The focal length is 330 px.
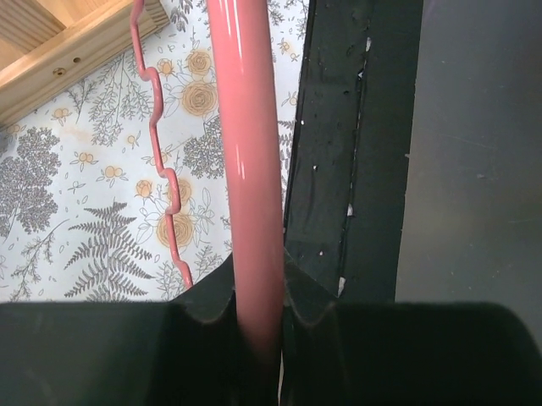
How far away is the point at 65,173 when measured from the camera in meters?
0.369

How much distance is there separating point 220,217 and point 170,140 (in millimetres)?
102

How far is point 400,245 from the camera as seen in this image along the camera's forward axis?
1.115ft

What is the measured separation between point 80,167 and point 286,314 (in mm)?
372

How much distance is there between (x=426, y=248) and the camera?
0.338 m

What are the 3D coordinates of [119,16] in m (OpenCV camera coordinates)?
(-0.146, -0.191, 0.331)

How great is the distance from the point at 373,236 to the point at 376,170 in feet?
0.227

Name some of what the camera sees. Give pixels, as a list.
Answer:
- pink hanger (250, 152)

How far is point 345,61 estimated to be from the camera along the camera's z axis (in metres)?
0.362

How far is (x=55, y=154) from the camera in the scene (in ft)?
1.221

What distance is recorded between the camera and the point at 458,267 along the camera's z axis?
335 millimetres

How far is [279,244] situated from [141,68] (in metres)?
0.369

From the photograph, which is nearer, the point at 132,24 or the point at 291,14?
the point at 132,24

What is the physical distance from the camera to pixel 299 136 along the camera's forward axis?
359 mm

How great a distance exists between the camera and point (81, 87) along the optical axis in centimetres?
37.7

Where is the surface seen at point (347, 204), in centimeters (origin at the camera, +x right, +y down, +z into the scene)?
(8.7, -0.2, 34.7)

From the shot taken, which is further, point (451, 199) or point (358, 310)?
point (451, 199)
